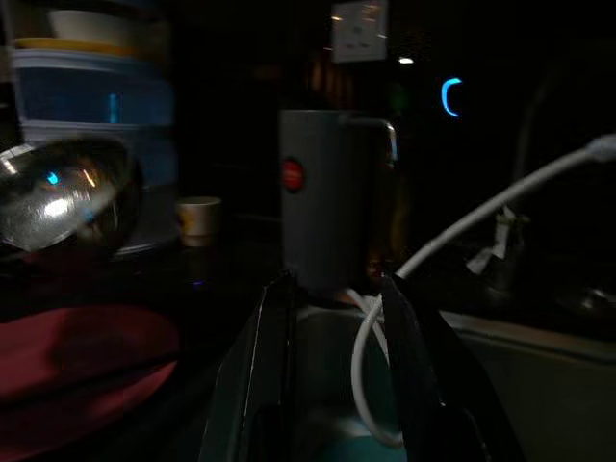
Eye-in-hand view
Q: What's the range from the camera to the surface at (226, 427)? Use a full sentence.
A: The surface at (226, 427) sits 6.4 cm from the camera.
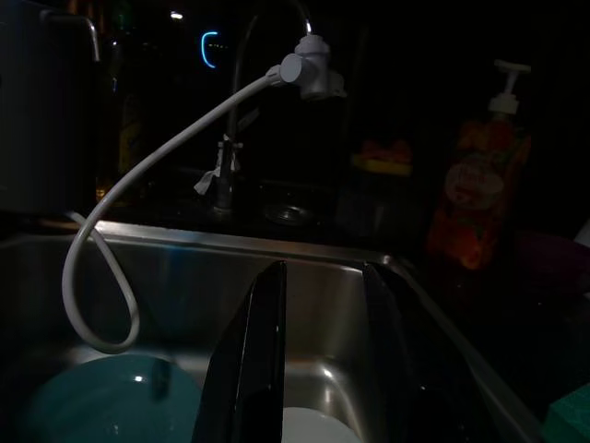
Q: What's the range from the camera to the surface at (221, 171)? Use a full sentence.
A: The surface at (221, 171) sits 51.3 cm from the camera.
